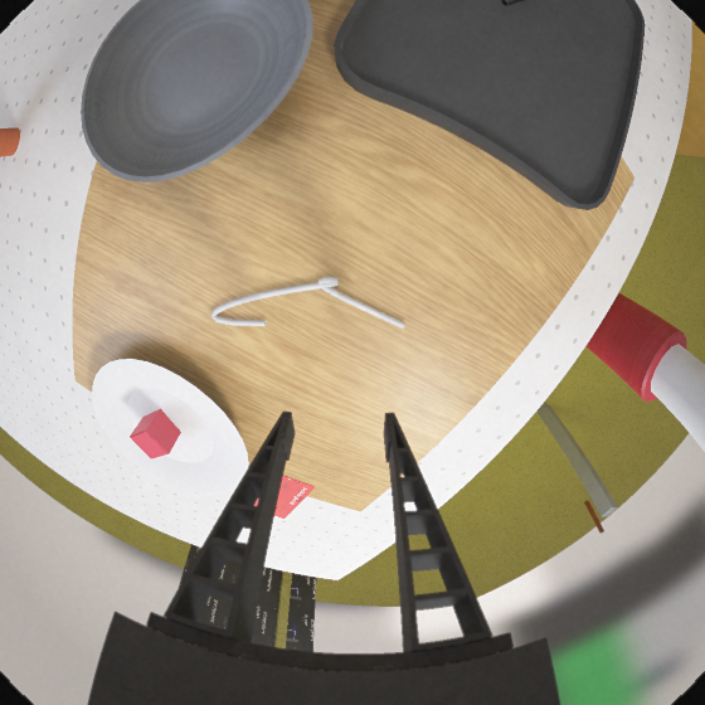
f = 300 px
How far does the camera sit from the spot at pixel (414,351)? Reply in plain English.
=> I'd estimate 7.7in.
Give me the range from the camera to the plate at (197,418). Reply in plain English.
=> That's 8.7in.
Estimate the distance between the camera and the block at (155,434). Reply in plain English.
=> Somewhere near 7.8in.
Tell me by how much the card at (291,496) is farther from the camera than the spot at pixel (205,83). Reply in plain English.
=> That's about 6.9in.
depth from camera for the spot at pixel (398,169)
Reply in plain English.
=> It's about 5.5in away.
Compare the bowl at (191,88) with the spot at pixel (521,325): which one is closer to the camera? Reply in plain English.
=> The bowl at (191,88) is closest.
